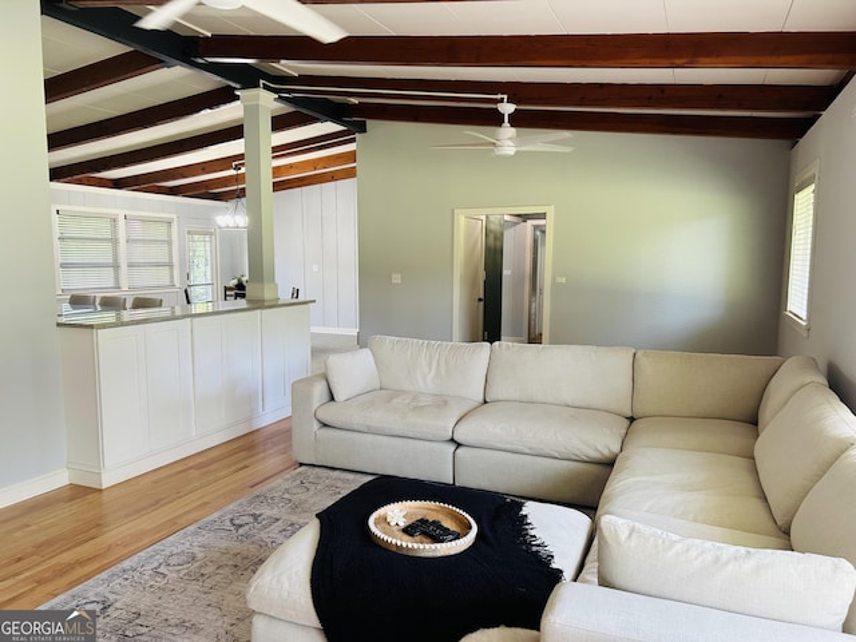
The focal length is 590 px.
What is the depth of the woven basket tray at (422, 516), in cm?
211.1
